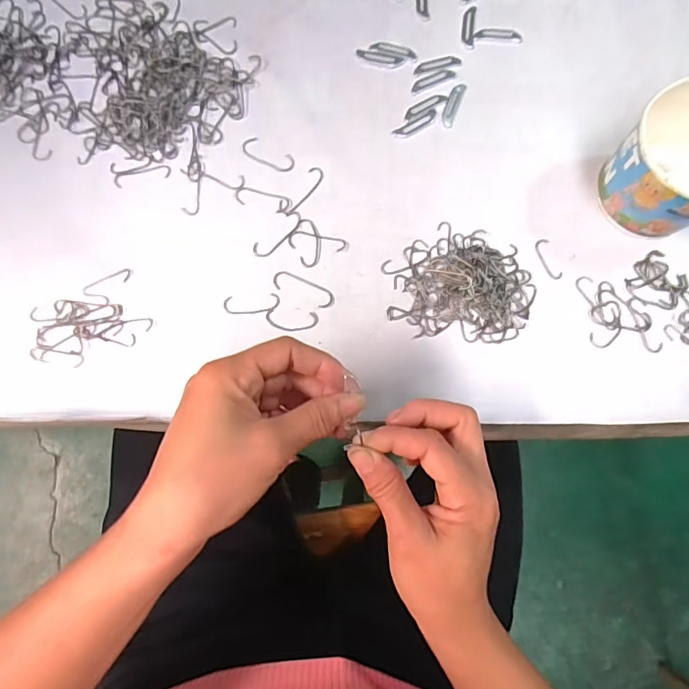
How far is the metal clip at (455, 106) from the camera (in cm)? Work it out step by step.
Endpoints: (462, 83), (444, 126)
Actual size ≈ 3.9 cm
Apparent size = √((462 - 444)² + (126 - 83)²) = 47 px
Focal length ≈ 470 px
Distance from the camera = focal length × actual size / apparent size = 470 × 3.9 / 47 = 39.0 cm
